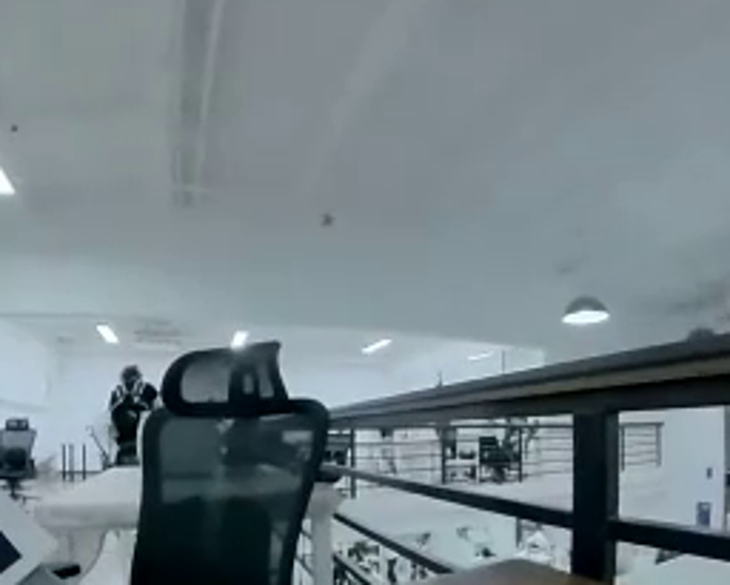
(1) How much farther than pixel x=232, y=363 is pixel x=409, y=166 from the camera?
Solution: It's 9.6ft farther away.
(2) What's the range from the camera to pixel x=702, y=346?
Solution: The depth is 1.3ft.
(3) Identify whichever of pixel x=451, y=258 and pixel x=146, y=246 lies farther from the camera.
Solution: Pixel x=451, y=258, by depth.
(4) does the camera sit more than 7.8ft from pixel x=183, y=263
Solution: yes
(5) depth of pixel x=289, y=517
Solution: Around 2.6ft.
